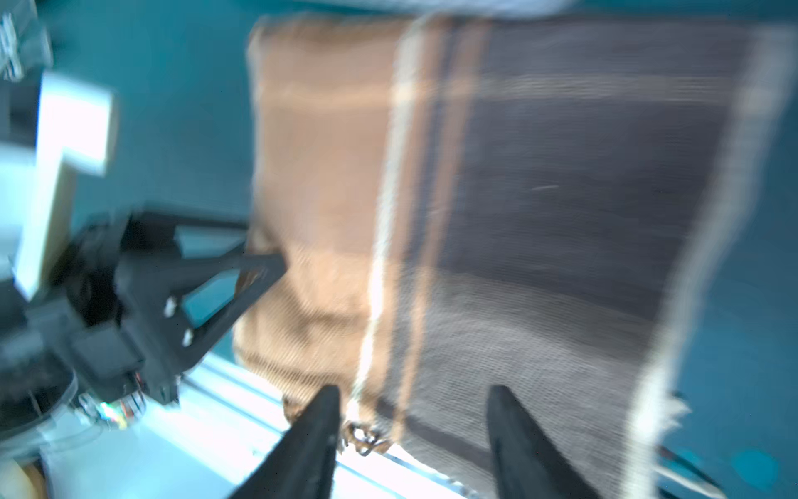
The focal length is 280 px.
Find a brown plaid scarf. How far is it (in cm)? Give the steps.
Location: (505, 181)
Edge pixels: (249, 241), (716, 264)
Apparent size = √((716 - 249)² + (264 - 241)²) = 468 px
True size ≈ 27.0 cm
Depth = focal length · true size / apparent size = 280 · 27.0 / 468 = 16.2 cm
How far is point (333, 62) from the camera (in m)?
0.172
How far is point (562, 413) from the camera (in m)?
0.156
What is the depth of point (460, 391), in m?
0.172
